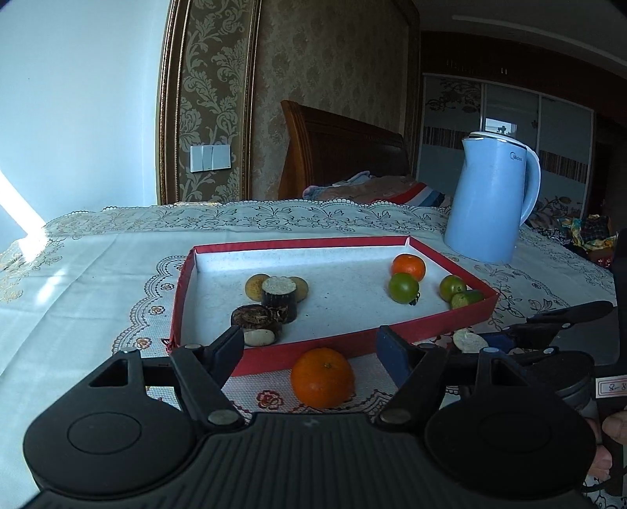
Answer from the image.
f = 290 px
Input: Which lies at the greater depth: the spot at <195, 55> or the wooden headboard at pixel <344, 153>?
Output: Probably the wooden headboard at pixel <344, 153>.
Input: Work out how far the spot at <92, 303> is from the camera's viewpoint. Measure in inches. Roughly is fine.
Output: Estimated at 10in.
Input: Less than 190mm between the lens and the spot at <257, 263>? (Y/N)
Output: N
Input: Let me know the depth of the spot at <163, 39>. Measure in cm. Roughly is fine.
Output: Somewhere near 61cm.
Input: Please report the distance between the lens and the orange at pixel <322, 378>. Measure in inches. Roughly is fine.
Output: I'd say 7in.
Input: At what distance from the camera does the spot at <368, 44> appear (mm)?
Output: About 1685mm.
